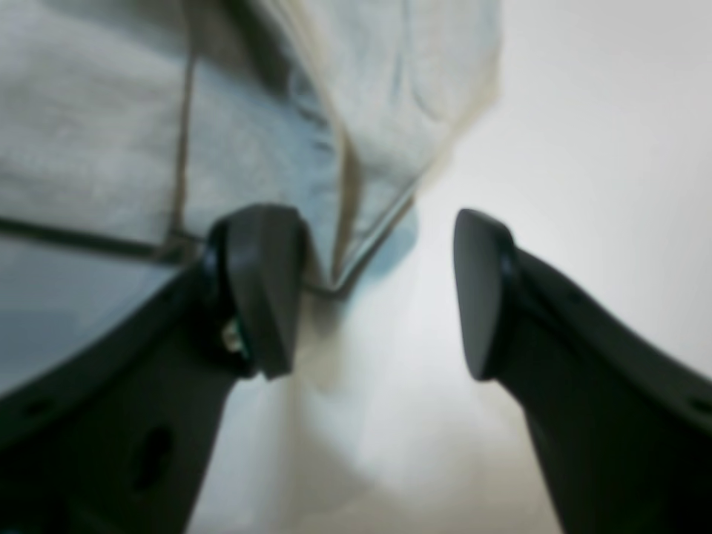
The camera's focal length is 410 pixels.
- How far does the camera sit from the point at (592, 256) (centimetres)?
= 14.1
- Could you estimate how far the point at (631, 198) is from the camera (centimetres)?
= 13.7
- Depth estimate for the point at (650, 202), please. Answer in centimetres.
= 13.9
- Work out how far the point at (701, 32) is from the camera's viewpoint. Answer in centimetres.
= 12.7
- Tell me how far it is between the point at (393, 460) and the point at (701, 32). Answer in centimetres.
= 18.0
- Estimate depth: the point at (630, 199). Answer in centimetres.
= 13.7
